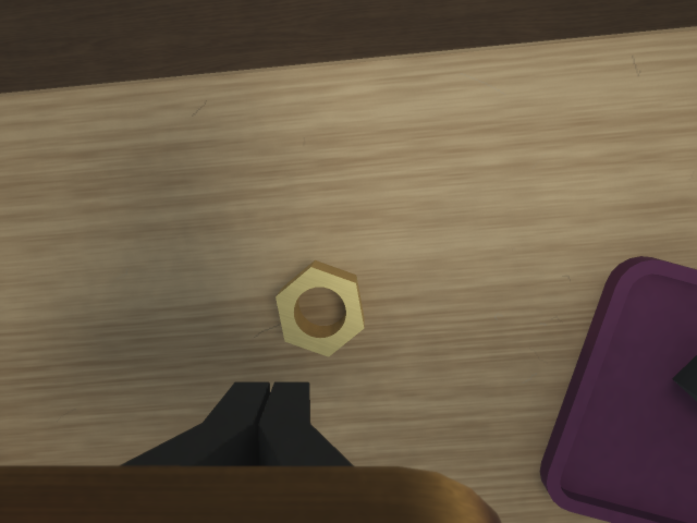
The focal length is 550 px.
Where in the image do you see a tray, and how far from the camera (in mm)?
(631, 403), 280 mm

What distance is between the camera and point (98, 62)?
85.8cm

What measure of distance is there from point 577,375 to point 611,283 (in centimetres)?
4.9

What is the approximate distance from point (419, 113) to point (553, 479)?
19.6 centimetres

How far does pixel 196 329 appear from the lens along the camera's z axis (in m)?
0.284

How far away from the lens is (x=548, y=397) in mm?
284

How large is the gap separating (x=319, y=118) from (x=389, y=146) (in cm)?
3.6

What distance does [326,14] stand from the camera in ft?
2.743

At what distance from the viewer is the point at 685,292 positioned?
27.0 cm

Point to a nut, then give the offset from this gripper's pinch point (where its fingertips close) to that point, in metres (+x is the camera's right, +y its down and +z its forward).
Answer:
[313,331], offset (0.001, -0.003, 0.133)

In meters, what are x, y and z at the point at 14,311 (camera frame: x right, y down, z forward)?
(-0.173, 0.026, 0.285)

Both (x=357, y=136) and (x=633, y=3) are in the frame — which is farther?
(x=633, y=3)

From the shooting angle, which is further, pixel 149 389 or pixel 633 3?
pixel 633 3

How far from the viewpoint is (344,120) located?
0.264m

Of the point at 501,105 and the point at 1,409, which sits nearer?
the point at 501,105

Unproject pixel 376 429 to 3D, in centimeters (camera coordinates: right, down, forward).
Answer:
(1.5, 8.9, 29.0)

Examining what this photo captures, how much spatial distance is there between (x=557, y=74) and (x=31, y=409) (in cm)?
31.8

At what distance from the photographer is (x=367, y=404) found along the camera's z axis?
0.944 feet

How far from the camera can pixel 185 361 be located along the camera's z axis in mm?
287
